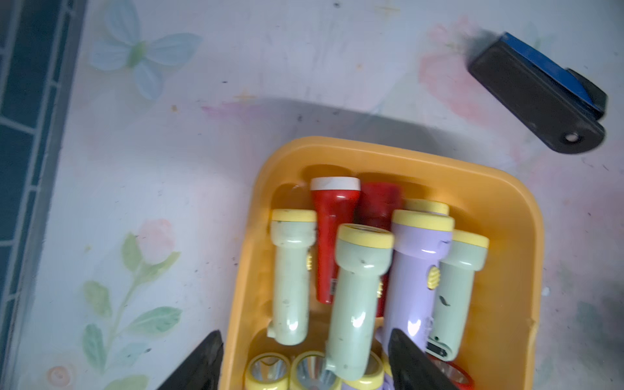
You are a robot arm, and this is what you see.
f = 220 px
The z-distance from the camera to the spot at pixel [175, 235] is 9.2 in.
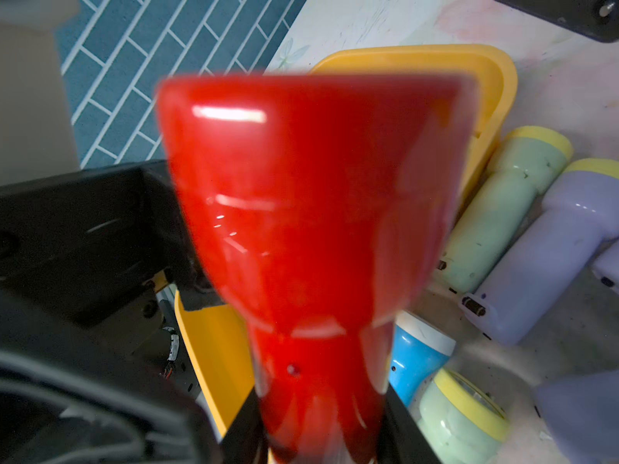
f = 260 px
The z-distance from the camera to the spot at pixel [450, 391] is 6.0 in.
